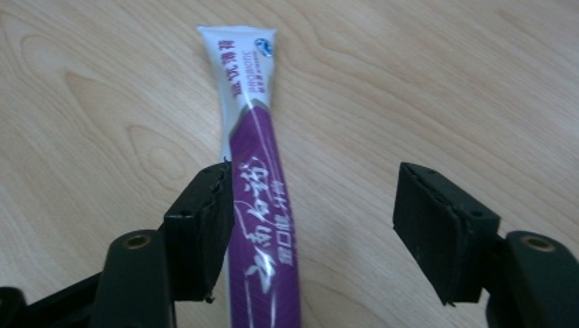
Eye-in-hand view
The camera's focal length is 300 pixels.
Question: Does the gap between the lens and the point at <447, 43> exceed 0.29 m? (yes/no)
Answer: No

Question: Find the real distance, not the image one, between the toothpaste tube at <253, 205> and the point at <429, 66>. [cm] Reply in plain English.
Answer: The vector from the toothpaste tube at <253, 205> to the point at <429, 66> has a length of 14.5 cm.

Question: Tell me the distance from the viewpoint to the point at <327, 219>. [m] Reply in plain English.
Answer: The distance between the lens and the point at <327, 219> is 0.155 m.

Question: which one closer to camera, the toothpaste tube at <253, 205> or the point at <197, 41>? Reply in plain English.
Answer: Looking at the toothpaste tube at <253, 205> and the point at <197, 41>, the camera sits closer to the toothpaste tube at <253, 205>.

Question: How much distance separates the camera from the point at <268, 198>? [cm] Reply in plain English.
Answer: The range from the camera to the point at <268, 198> is 13.5 cm.

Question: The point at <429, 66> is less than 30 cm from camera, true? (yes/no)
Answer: Yes

